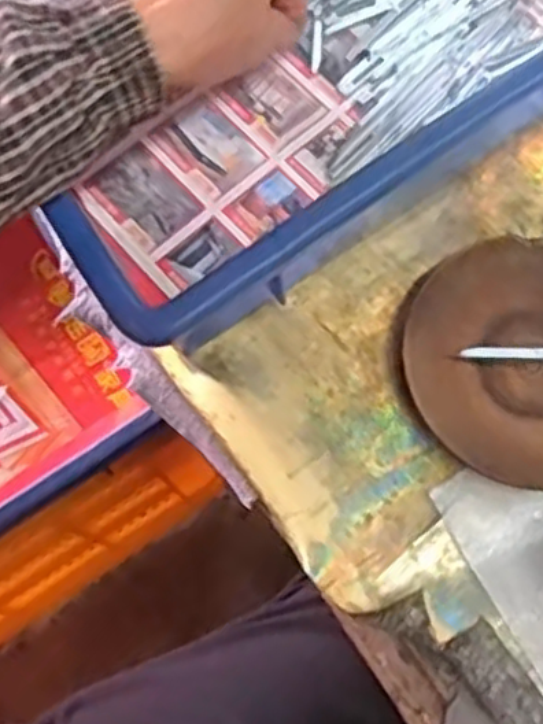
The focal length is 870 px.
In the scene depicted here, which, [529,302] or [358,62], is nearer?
[529,302]

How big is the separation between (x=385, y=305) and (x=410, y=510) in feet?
0.318

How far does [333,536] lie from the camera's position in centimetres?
37.6

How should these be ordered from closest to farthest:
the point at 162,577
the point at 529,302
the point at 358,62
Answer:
the point at 529,302 → the point at 358,62 → the point at 162,577

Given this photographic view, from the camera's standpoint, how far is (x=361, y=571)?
37.0 cm

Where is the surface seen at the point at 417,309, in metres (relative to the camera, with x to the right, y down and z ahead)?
(0.067, -0.024, 0.392)

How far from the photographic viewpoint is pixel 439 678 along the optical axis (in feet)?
1.173

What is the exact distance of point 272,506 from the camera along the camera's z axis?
14.90 inches

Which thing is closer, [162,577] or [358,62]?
[358,62]

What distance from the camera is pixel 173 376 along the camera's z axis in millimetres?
408

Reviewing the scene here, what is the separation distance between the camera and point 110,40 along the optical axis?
31.3cm

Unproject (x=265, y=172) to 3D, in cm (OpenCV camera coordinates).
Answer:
(-0.2, -9.5, 43.1)

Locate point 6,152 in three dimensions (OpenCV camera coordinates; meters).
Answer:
(-0.089, -0.072, 0.301)

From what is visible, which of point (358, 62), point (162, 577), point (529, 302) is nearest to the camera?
point (529, 302)

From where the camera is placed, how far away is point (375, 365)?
40.1 cm

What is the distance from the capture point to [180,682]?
44.4 cm

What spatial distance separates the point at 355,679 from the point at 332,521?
0.105m

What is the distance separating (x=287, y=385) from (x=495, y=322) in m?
0.100

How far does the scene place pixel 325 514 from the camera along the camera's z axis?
38.0 centimetres

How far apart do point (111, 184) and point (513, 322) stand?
0.207m

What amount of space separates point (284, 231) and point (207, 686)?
0.235 metres

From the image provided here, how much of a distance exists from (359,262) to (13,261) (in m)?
0.394
